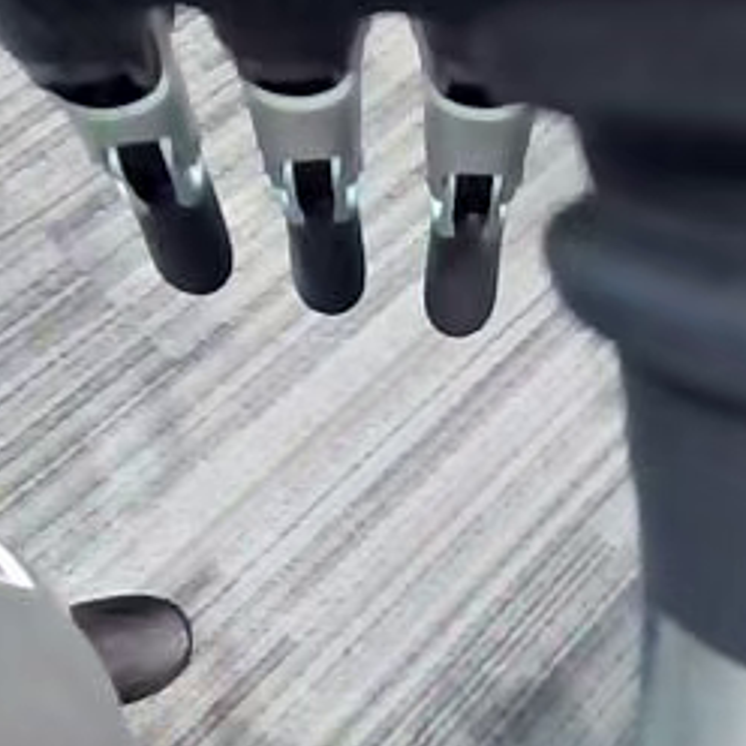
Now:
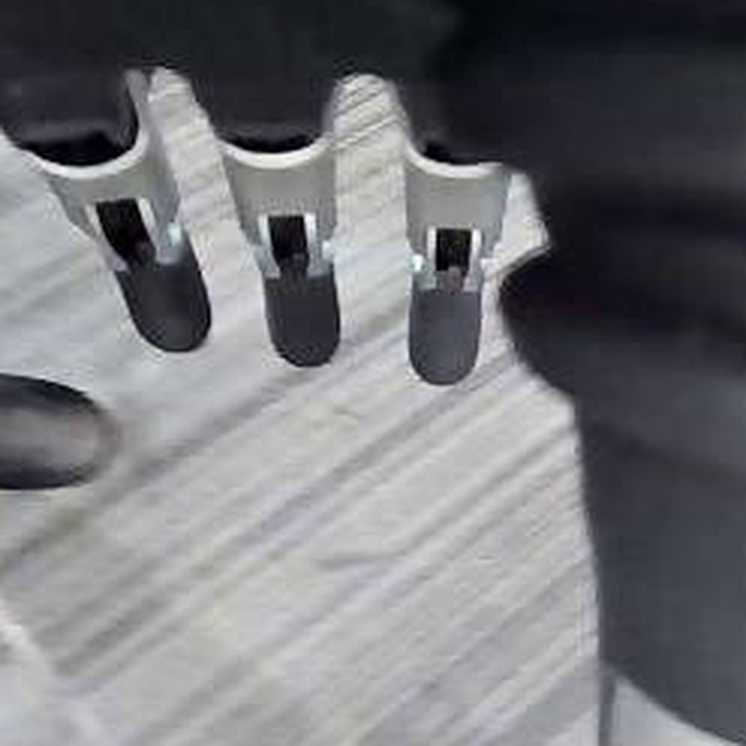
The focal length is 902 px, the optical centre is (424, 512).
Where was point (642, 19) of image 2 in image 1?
on the gripper
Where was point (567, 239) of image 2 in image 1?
on the gripper
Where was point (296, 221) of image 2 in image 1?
moved
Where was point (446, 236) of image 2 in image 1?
moved
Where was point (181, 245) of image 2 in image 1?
moved
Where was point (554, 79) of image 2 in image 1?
on the gripper
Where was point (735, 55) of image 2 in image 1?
on the gripper
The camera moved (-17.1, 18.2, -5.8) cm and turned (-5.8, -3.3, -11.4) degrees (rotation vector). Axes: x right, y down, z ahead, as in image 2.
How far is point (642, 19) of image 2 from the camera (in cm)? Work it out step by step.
In image 1: it moves with the camera, so can't triangulate
Depth ~ 5.0 cm
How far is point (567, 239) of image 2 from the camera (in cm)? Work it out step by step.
In image 1: it moves with the camera, so can't triangulate
Depth ~ 6.7 cm
